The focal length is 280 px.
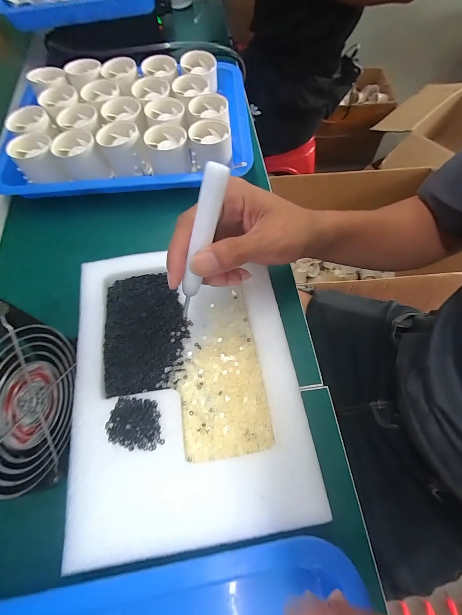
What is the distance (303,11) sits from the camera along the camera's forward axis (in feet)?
1.80

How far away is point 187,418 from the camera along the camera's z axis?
0.762 ft

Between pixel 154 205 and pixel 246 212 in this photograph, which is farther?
pixel 154 205

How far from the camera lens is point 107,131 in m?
0.35

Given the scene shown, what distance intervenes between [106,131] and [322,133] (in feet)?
4.04

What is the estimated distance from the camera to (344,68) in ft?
2.38

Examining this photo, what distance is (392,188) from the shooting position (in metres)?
0.85

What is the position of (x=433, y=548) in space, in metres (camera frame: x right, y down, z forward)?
(0.239, 0.286, 0.329)

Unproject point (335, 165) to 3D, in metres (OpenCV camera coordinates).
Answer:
(0.527, -0.716, 1.398)

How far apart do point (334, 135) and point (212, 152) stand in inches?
49.30

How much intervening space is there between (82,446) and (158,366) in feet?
0.27

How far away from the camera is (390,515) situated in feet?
1.10

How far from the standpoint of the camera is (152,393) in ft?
0.76

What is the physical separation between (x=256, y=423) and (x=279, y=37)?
0.81m

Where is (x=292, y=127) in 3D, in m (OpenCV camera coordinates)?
(0.166, -0.482, 0.744)

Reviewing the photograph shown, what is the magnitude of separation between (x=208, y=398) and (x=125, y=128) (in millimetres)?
344

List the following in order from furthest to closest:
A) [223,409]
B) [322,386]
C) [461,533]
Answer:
[461,533] > [322,386] > [223,409]

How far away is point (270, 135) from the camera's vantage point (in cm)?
75.1

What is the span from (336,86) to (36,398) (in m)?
0.91

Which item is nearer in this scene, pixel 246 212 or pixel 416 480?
pixel 246 212

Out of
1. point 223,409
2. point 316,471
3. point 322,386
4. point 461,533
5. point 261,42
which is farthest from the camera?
point 261,42

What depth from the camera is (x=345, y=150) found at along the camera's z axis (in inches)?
53.38
